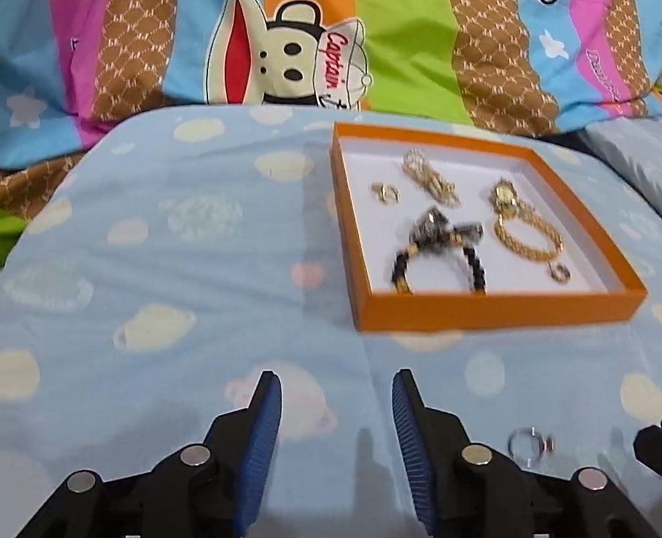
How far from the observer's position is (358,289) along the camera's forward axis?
0.672 feet

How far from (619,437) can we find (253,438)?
0.204 metres

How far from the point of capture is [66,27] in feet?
1.260

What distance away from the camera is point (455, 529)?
0.064 m

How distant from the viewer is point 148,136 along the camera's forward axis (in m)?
0.352

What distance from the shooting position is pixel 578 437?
6.48 inches

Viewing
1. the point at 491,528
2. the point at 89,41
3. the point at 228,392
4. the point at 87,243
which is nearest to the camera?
the point at 491,528

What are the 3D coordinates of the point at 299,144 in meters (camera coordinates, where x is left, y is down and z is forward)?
(0.029, -0.115, 0.351)

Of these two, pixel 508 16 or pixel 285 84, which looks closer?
pixel 285 84

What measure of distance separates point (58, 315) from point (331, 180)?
22.3 cm

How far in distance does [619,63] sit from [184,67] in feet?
2.590

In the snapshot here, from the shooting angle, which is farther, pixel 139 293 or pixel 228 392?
pixel 139 293

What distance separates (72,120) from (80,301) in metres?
0.398

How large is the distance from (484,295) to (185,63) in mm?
446

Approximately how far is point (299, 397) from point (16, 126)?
1.686 feet

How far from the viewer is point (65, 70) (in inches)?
15.85

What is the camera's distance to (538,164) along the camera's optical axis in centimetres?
34.3

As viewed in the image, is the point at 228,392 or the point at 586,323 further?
the point at 586,323

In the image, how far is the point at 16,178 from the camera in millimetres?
379

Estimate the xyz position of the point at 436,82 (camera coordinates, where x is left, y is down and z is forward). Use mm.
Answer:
(-149, -264, 501)

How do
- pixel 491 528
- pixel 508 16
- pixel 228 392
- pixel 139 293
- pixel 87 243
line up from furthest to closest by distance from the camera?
pixel 508 16, pixel 87 243, pixel 139 293, pixel 228 392, pixel 491 528

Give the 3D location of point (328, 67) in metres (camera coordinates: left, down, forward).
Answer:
(0.004, -0.263, 0.469)

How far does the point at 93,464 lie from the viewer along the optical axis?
135mm
